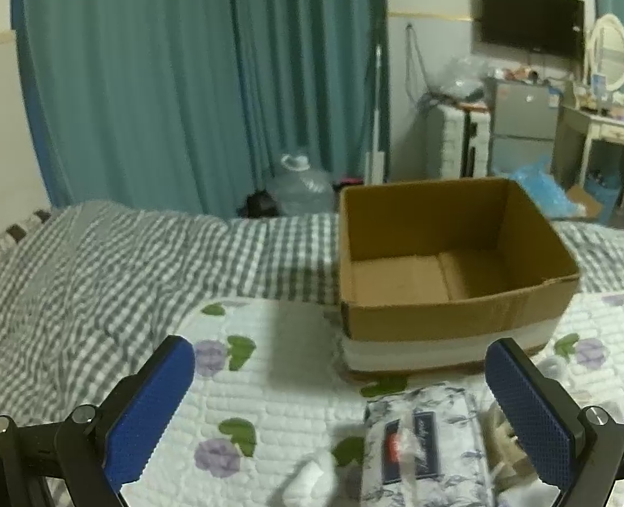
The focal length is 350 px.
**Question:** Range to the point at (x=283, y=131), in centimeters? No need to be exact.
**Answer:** 216

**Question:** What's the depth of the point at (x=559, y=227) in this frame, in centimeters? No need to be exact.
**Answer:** 49

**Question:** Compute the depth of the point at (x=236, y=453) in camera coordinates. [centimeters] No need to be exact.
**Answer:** 28

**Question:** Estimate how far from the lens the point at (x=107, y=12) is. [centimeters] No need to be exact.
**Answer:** 80

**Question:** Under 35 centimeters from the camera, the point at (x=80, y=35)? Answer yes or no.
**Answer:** no

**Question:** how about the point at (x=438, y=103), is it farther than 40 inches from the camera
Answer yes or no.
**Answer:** yes

